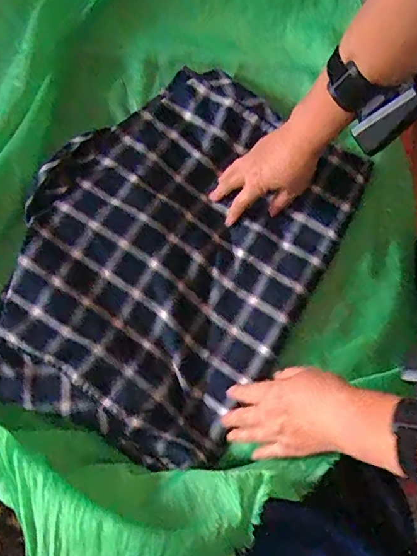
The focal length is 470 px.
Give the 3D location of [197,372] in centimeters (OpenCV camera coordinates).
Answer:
(-1.4, 11.7, 57.9)

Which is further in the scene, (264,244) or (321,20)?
(321,20)

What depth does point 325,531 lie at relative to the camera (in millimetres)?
466

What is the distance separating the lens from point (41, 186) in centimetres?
60.4

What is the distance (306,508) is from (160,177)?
0.438 meters

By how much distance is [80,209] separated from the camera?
23.76 inches

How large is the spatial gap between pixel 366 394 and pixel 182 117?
456 millimetres

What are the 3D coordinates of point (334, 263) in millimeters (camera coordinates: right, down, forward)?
(165, -19, 621)

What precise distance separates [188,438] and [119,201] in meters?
0.313

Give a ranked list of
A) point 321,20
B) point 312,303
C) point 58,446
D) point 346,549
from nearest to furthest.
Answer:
point 346,549
point 58,446
point 312,303
point 321,20

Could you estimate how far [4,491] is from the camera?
17.76 inches

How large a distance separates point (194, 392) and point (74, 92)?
505mm

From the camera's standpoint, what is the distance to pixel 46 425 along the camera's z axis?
537 millimetres

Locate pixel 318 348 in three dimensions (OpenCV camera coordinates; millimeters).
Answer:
(137, 88, 592)

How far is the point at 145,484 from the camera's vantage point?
48.2 centimetres

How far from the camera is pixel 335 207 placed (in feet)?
2.044

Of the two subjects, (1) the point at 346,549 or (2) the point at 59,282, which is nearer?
(1) the point at 346,549

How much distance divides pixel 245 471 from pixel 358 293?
0.933 feet

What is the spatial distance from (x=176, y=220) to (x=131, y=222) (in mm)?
59

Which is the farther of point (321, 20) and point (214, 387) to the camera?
point (321, 20)

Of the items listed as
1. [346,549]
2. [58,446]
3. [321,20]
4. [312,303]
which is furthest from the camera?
[321,20]

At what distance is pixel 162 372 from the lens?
574 millimetres

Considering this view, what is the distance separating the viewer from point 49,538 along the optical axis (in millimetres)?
406
